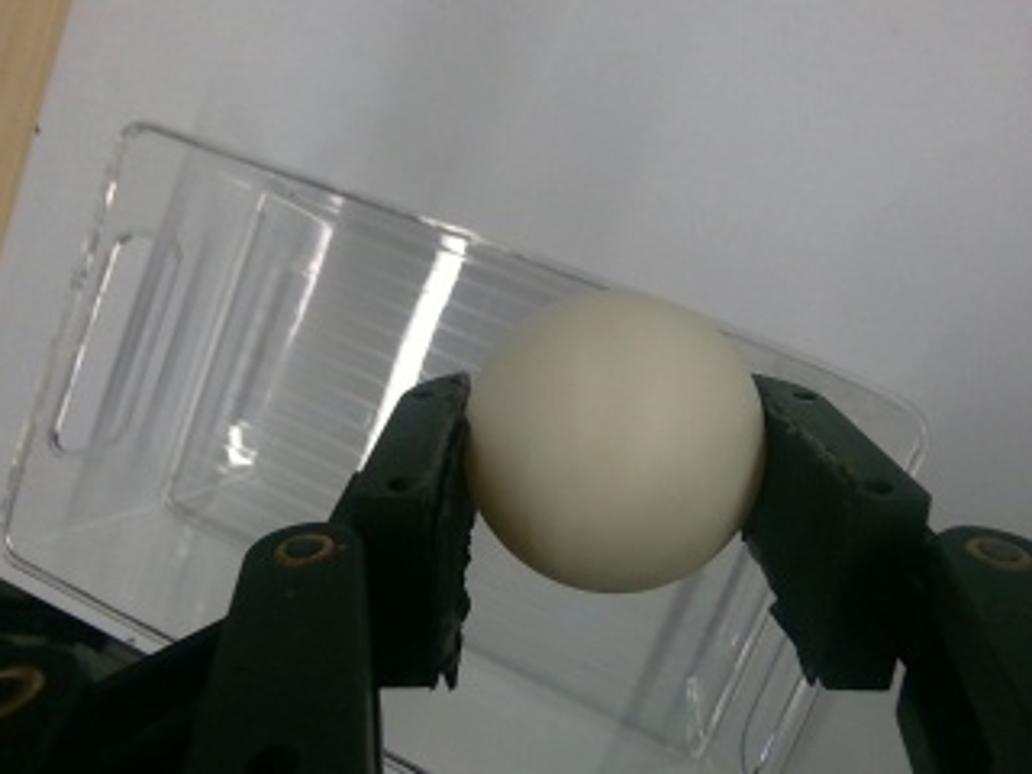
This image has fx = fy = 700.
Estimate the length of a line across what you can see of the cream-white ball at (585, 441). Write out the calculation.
Real size ≈ 3.4 cm
Edges: (472, 441), (762, 441)
Size in the image = 762 - 472 = 290 px
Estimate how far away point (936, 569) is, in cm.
6.1
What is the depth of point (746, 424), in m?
0.08
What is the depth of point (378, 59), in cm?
29.0
